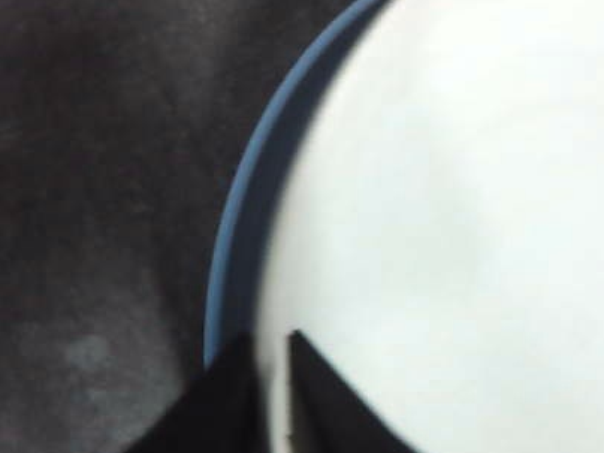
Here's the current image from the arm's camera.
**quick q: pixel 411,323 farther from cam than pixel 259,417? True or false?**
True

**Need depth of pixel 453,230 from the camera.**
6.2 inches, roughly.

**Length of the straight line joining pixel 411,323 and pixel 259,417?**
They're about 2.0 inches apart.

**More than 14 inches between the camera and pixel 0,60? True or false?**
False

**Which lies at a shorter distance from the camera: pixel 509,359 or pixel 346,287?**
Pixel 346,287 is nearer.

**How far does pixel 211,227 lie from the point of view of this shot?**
6.6 inches or so.

